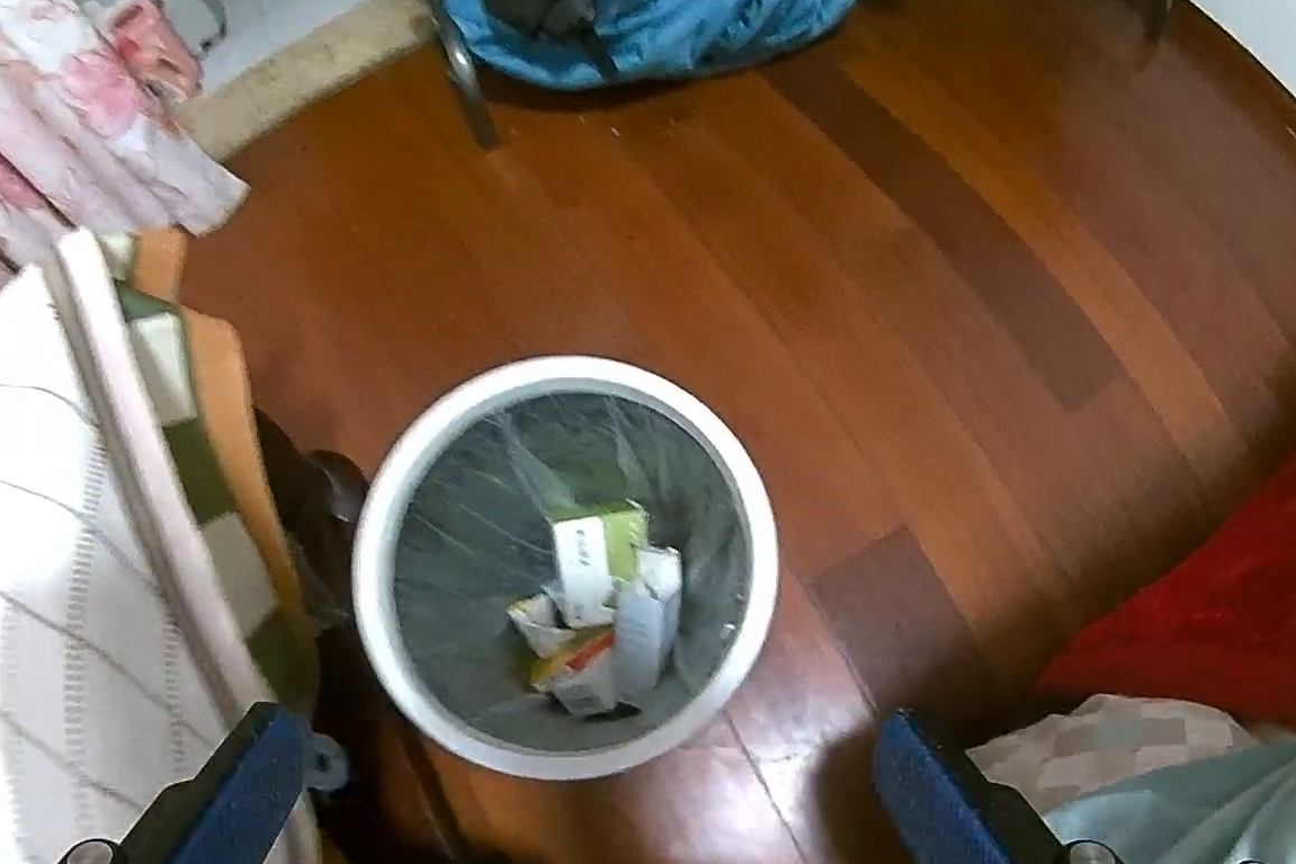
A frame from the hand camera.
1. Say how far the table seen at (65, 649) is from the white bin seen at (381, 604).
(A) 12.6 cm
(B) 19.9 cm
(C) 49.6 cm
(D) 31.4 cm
B
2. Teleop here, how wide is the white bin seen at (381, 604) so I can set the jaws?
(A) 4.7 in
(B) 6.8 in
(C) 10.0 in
C
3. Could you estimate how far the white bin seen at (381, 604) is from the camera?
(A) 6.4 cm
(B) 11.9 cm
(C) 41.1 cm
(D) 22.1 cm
C
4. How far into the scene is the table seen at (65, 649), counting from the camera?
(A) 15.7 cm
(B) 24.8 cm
B
